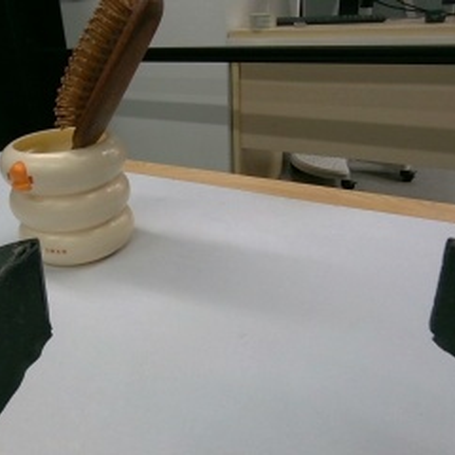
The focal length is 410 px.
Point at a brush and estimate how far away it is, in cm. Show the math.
Pixel: (107, 57)
Endpoints: (73, 52), (129, 80)
Apparent size = sqrt((129 - 73)^2 + (80 - 52)^2) = 63 px
Physical size ≈ 4.3 cm
Distance = focal length * physical size / apparent size = 410 * 4.3 / 63 = 28.0 cm
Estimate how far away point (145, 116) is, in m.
1.69
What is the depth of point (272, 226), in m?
0.40
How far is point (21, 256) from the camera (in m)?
0.08
